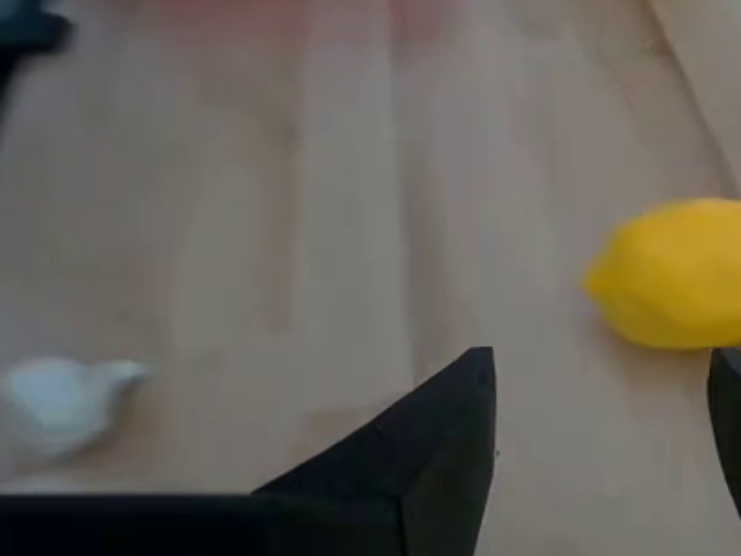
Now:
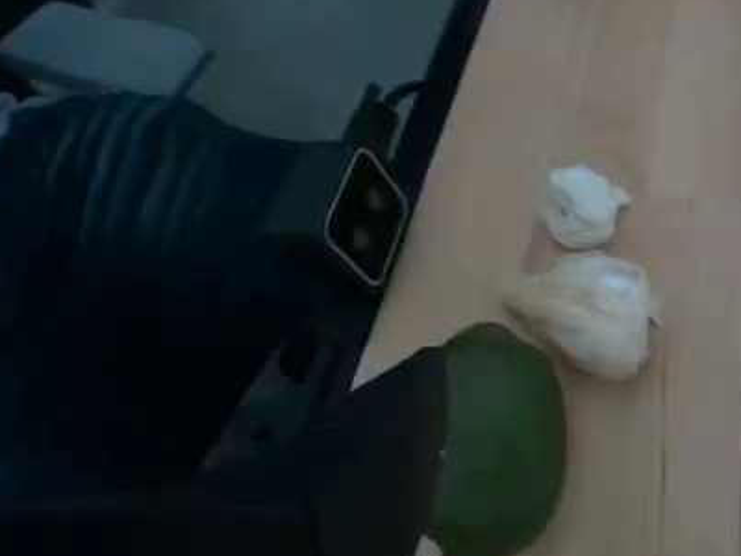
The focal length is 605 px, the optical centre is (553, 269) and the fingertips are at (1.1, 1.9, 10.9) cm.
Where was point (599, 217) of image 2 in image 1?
[58, 421]
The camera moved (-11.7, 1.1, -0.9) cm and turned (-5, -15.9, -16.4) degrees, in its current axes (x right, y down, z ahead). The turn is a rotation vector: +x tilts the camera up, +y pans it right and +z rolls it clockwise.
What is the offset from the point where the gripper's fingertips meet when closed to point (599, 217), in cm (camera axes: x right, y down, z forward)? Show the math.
Match in image 1: (58, 421)
Lens distortion: small
With the camera's turn undone = (58, 421) rotated by (5, 15.9, 16.4) degrees = (281, 247)
Shift in x = 281 - 599 = -318 px
Pixels from centre = 281 - 553 = -272 px
Depth = (focal length * move right - pixels from centre * move ahead) / shift = (605 * (-11.7) - (-272) * (-0.9)) / (-318) = (-7078.5 - 244.8) / (-318) = -7323.3 / (-318) = 23.0 cm
Right of the camera = (x - centre x) * depth / focal length = (599 - 553) * 23.0 / 605 = 1.7 cm
Down from the camera = (y - centre y) * depth / focal length = (217 - 269) * 23.0 / 605 = -2.0 cm
From the fingertips = (right, down, depth) - fingertips = (1.7, -2.0, 23.0) - (1.1, 1.9, 10.9) = (0.6, -3.9, 12.1) cm
Would closing now pinch that exact spot? no
